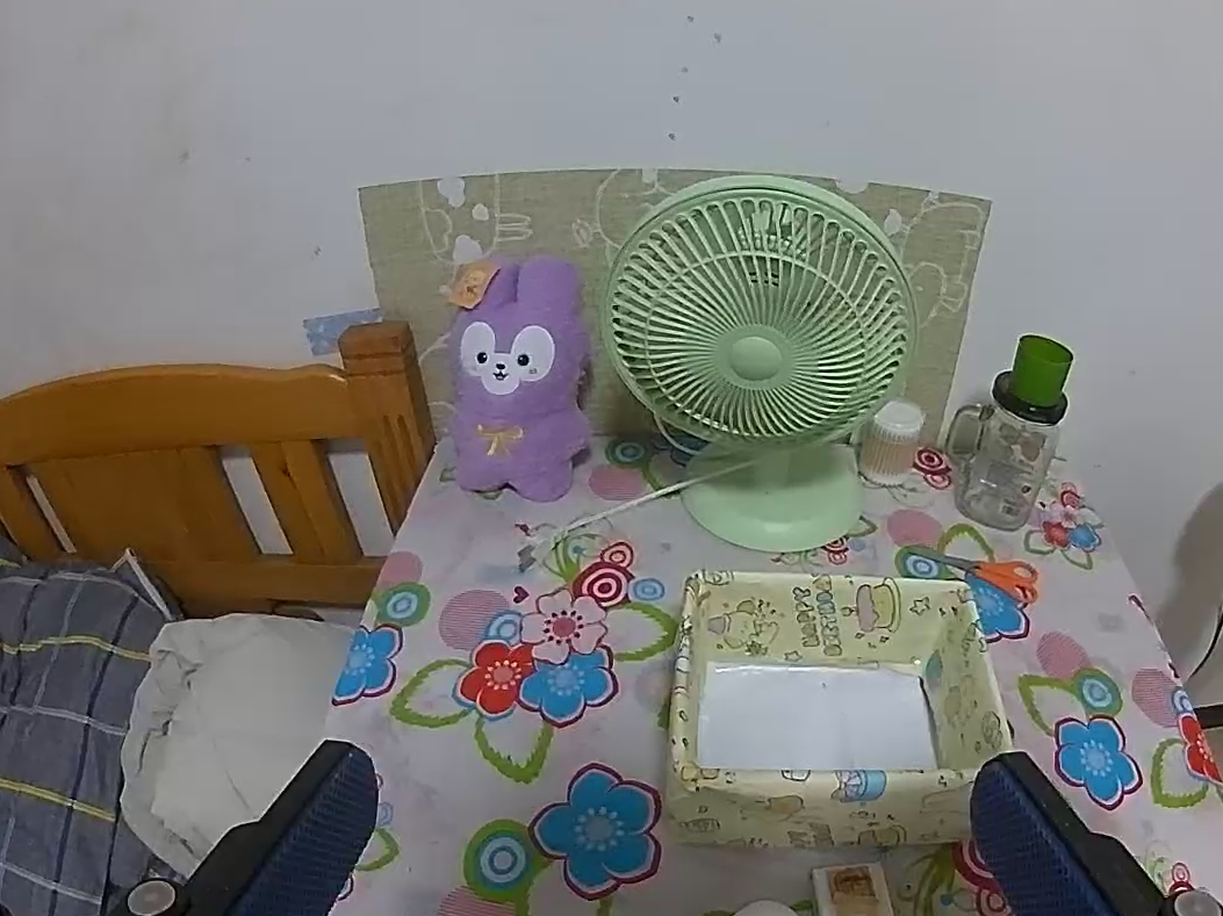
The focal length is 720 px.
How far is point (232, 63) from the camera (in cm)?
46.3
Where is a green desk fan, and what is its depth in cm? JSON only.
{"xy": [755, 304], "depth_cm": 43.0}
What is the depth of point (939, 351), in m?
0.69
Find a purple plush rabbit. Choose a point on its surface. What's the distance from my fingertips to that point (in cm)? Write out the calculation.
Where the fingertips would meet: pixel (669, 728), depth ≈ 13.1 cm
Purple plush rabbit: pixel (523, 346), depth ≈ 61.0 cm
Forward = object depth - fingertip depth = 61.0 - 13.1 = 47.9 cm
Right of the fingertips ≈ -13.1 cm
Down from the fingertips ≈ -20.9 cm
Distance = √(forward² + right² + down²) = √(47.9² + (-13.1)² + (-20.9)²) = 53.9 cm
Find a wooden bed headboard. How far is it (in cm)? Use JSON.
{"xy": [123, 456], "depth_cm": 72.7}
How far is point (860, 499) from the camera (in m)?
0.67
